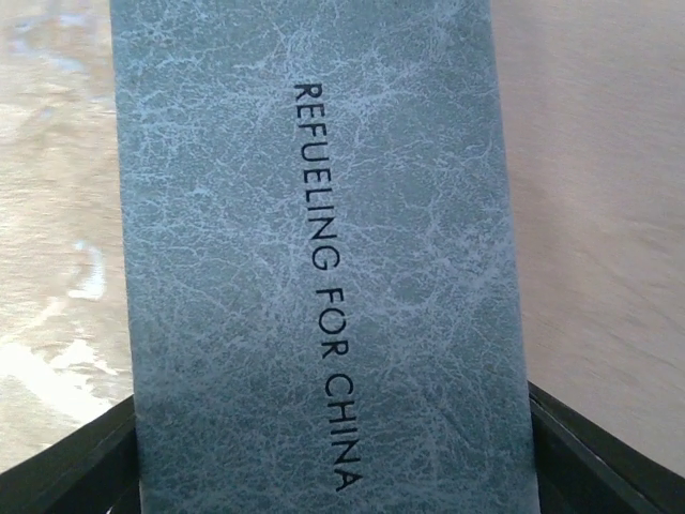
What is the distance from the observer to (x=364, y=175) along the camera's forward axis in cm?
7.0

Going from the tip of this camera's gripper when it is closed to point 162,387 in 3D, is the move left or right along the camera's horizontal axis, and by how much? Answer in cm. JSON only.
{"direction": "left", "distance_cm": 2.9}

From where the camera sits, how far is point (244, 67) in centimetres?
6.9

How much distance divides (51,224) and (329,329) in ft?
0.261

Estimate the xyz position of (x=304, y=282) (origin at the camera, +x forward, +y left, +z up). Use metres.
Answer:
(0.068, 0.006, -0.004)

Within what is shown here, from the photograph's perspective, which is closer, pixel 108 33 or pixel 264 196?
pixel 264 196

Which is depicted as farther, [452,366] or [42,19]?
[42,19]

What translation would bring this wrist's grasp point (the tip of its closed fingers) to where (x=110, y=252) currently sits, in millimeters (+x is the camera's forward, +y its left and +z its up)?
(7, 58, 34)

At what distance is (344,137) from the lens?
0.228 ft

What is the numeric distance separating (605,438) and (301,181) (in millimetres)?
63

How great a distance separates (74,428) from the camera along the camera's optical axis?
0.101m

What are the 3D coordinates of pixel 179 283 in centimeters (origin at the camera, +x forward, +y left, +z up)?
(6.7, 2.6, -0.5)

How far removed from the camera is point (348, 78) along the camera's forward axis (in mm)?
70

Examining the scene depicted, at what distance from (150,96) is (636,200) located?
4.56 inches

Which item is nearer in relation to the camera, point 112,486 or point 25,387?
point 112,486

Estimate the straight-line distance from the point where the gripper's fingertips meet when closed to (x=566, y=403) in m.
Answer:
0.058

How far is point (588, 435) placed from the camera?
0.066m

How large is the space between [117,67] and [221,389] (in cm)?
5.5

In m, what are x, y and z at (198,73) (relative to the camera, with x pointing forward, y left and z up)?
(0.068, 0.024, 0.030)

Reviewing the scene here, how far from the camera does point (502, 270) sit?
71mm

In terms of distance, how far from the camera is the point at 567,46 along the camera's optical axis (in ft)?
0.355

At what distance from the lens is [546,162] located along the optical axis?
0.352 feet

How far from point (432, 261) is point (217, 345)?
3.8 cm

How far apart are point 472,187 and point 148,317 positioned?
57 mm
